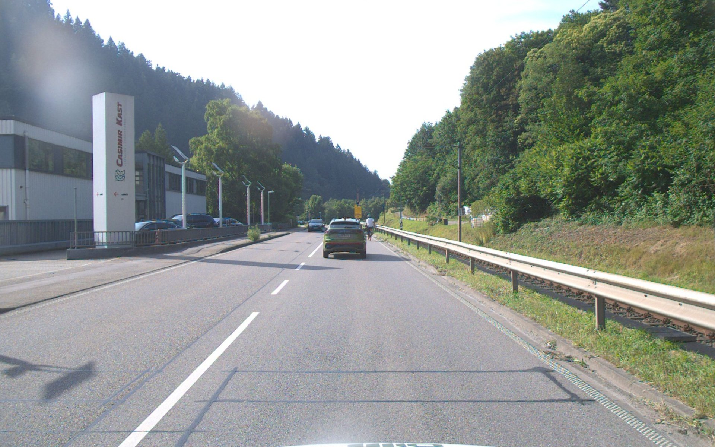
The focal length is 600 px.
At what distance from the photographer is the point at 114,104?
23.9m

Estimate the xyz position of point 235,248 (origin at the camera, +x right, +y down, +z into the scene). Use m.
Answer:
(-6.22, 1.33, 29.36)

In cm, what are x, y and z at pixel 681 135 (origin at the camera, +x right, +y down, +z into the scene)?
(1457, -369, 2756)

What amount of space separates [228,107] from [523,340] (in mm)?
72113

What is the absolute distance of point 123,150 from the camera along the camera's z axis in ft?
79.3

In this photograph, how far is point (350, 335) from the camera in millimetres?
8035

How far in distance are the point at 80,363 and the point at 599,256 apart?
2476 cm

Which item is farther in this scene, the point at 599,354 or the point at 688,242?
the point at 688,242

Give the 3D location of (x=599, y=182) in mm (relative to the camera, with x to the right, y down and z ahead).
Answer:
(12606, -1905, 32065)

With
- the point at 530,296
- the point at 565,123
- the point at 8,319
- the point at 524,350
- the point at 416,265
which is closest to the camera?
the point at 524,350

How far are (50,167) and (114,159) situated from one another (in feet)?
39.0

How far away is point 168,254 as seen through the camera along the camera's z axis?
2386cm

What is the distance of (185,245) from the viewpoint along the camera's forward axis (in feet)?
91.5

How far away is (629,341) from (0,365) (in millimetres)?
6721

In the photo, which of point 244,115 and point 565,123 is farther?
point 244,115

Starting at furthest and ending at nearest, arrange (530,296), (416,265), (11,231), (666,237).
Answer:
(11,231), (666,237), (416,265), (530,296)

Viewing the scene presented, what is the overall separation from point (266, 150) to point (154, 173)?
30.9 metres

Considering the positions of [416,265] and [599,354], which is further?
[416,265]

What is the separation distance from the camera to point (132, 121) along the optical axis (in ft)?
80.2

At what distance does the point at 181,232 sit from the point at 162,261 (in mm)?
7224

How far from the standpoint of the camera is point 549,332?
312 inches

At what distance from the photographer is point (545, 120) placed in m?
43.7

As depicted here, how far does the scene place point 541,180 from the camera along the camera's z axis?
39.0 metres
